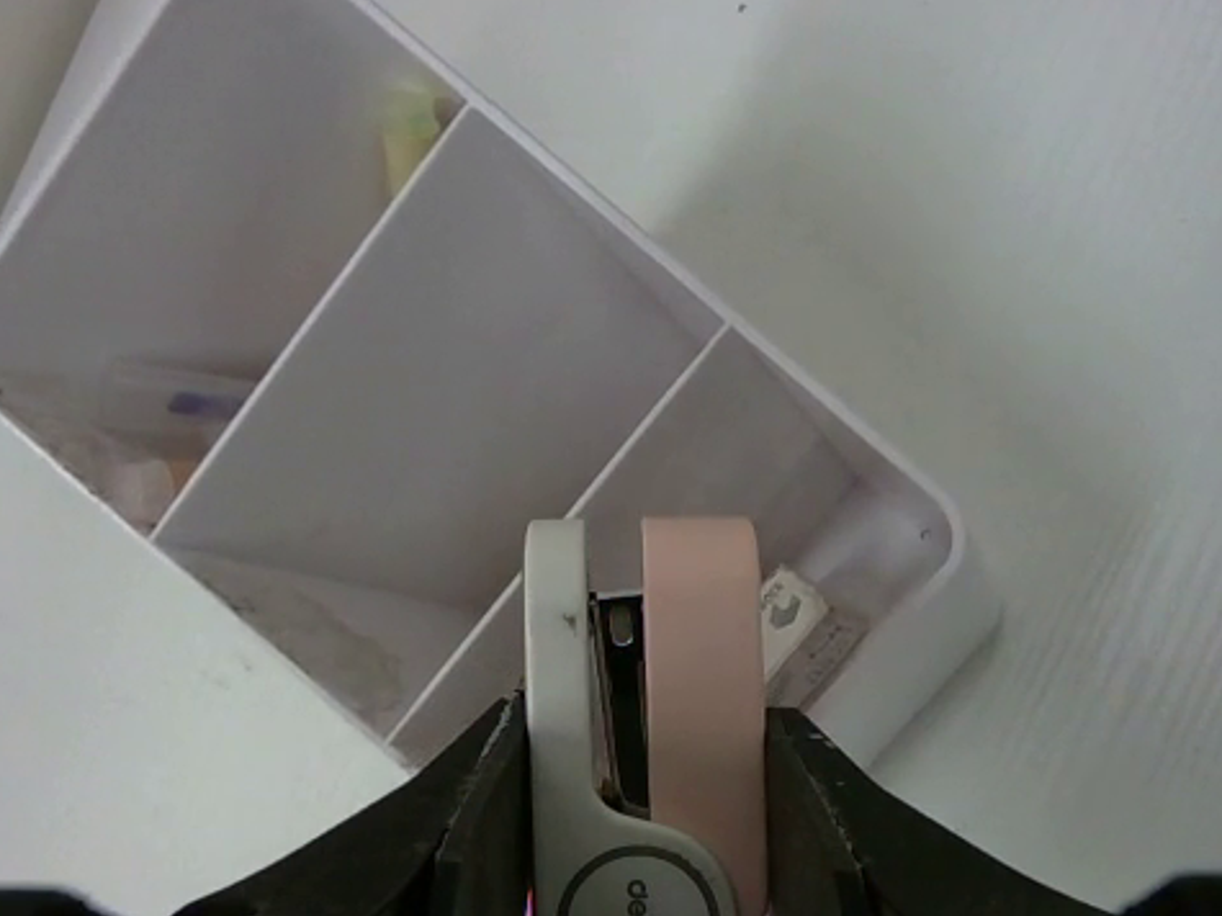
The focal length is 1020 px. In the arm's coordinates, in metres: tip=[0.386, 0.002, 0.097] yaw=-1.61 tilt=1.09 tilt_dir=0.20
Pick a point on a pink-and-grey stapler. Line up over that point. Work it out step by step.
Pink-and-grey stapler: pixel (693, 657)
Where the gripper would land: (647, 729)
Error right in the image ≈ 0.015 m
Error up in the image ≈ 0.008 m
Image right, in the arm's axes = (cos(yaw), sin(yaw)) = (cos(-1.61), sin(-1.61)) = (-0.039, -0.999)
Image up, in the arm's axes = (-sin(yaw), cos(yaw)) = (0.999, -0.039)
Move = error right × image right + error up × image up = 0.015 × (-0.039, -0.999) + 0.008 × (0.999, -0.039) = (0.007, -0.015) m
Target = tip + move = (0.386, 0.002) + (0.007, -0.015) = (0.393, -0.013) m
Distance to move = √(0.007² + (-0.015)²) = 0.017 m
Lined up already (within 0.02 m)? 0.017 < 0.02, so yes
